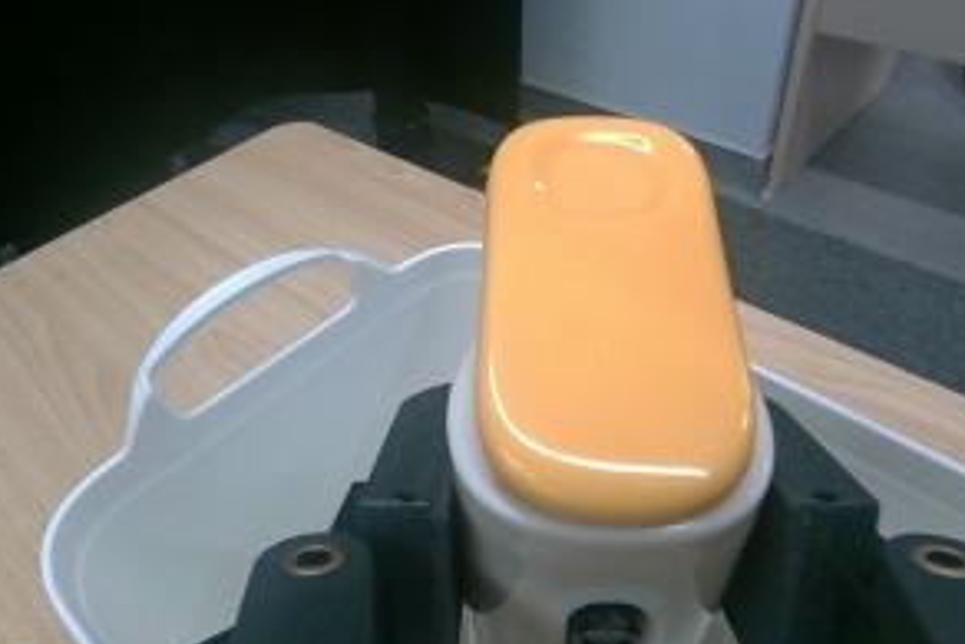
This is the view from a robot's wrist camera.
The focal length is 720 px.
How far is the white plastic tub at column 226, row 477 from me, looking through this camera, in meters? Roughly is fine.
0.23 meters or so.

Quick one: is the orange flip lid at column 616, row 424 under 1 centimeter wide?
no

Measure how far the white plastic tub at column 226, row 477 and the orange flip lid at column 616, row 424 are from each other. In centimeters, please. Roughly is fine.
Roughly 19 centimeters.

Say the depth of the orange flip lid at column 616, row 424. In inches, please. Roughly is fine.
It's about 3 inches away.

